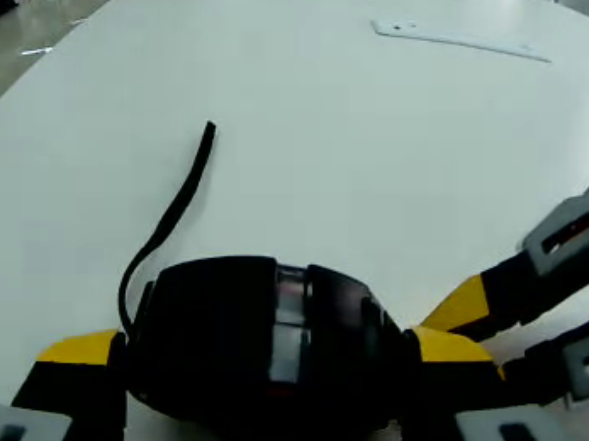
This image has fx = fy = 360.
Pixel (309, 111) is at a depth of 28.5 cm.
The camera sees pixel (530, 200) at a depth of 23.0 cm.
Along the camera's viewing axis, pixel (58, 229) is 19.8 cm out.
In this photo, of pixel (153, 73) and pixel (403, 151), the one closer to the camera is pixel (403, 151).
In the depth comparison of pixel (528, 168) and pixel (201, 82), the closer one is pixel (528, 168).
